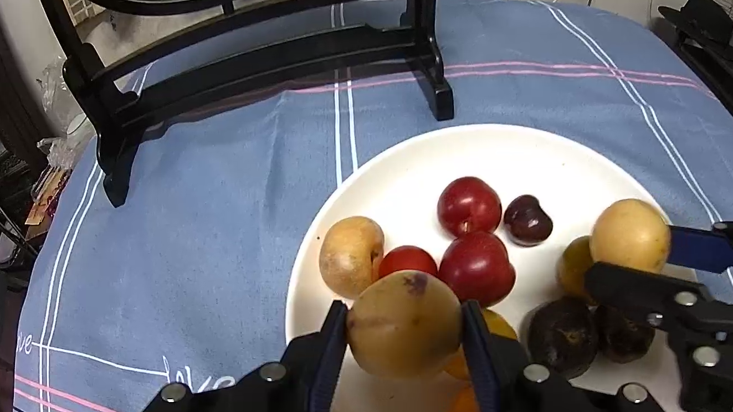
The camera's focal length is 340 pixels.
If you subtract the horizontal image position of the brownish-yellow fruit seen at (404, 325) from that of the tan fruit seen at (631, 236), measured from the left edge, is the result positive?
yes
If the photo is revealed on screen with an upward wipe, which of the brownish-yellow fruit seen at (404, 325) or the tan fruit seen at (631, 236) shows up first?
the brownish-yellow fruit
